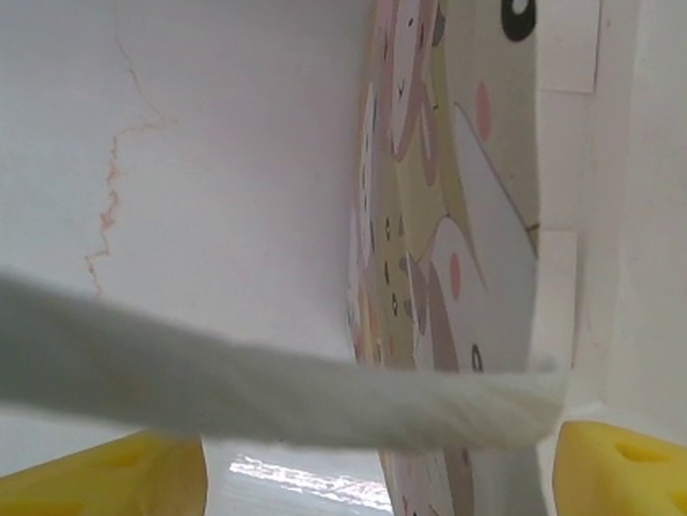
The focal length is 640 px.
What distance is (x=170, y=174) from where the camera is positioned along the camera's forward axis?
31.4cm

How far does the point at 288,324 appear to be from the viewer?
0.319 meters

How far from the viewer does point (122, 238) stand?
0.315 meters

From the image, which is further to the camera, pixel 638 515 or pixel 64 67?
pixel 64 67

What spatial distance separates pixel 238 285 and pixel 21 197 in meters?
0.113

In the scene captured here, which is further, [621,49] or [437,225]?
[621,49]

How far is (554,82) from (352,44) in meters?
0.103

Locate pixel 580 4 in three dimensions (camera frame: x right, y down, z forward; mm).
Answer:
(120, -129, 311)

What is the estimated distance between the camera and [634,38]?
313mm

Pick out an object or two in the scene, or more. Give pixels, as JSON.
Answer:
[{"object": "handle cord", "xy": [173, 373]}]

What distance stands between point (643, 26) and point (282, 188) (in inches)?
7.80

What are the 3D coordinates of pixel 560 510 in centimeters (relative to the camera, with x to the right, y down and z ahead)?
(3.2, 3.7, 9.4)

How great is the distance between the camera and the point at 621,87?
31.5 centimetres

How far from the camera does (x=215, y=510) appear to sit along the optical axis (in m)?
0.324

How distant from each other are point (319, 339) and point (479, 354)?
0.227 m

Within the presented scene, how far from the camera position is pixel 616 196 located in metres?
0.318

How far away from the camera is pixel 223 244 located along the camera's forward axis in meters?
0.316

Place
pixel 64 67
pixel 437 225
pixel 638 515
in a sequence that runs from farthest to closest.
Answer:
1. pixel 64 67
2. pixel 437 225
3. pixel 638 515
